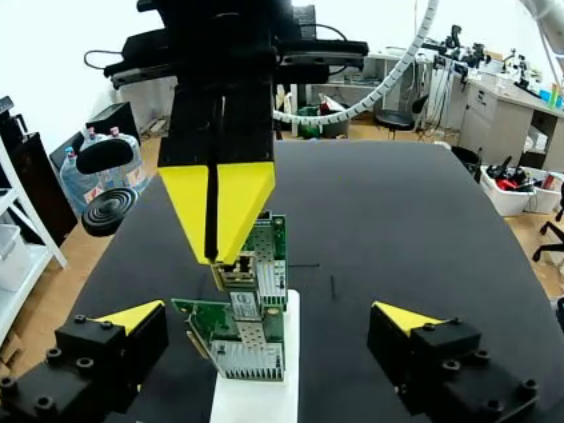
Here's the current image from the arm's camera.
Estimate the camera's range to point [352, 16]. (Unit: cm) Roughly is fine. 225 cm, roughly.
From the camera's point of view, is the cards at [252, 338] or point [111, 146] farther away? That's point [111, 146].
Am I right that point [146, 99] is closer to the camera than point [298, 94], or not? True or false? False
